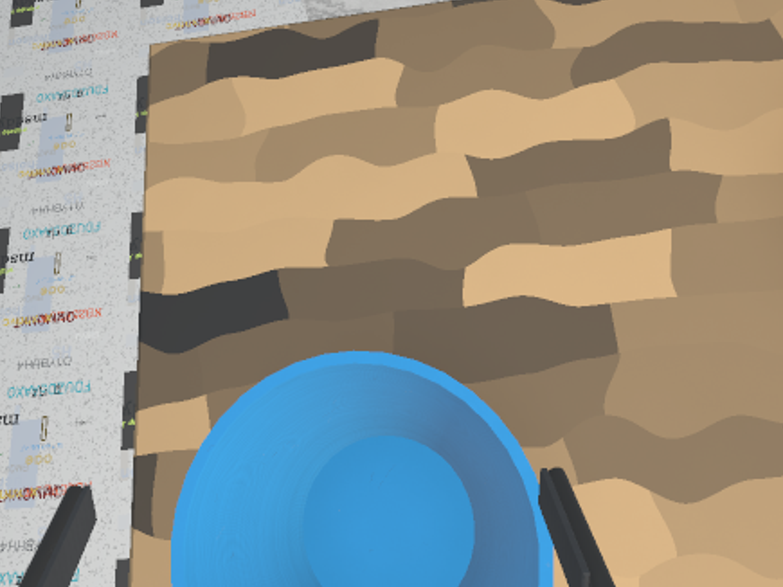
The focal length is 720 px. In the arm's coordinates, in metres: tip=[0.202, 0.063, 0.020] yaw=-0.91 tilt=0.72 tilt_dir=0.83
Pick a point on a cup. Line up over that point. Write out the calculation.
Cup: pixel (360, 517)
Going straight down, the gripper lands at: (371, 488)
Offset right in the picture ≈ -0.005 m
Offset up in the picture ≈ -0.009 m
Picture right, in the arm's axes = (cos(yaw), sin(yaw)) = (cos(-0.91), sin(-0.91)) = (0.614, -0.790)
Picture up, in the arm's axes = (-sin(yaw), cos(yaw)) = (0.790, 0.614)
Move = offset right × picture right + offset up × picture up = -0.005 × (0.614, -0.790) + (-0.009) × (0.790, 0.614) = (-0.010, -0.002) m
Target = tip + move = (0.202, 0.063) + (-0.010, -0.002) = (0.192, 0.061) m
Length of the move = √((-0.010)² + (-0.002)²) = 0.010 m
Lined up to begin with (within 0.02 m)? 0.010 < 0.02, so yes
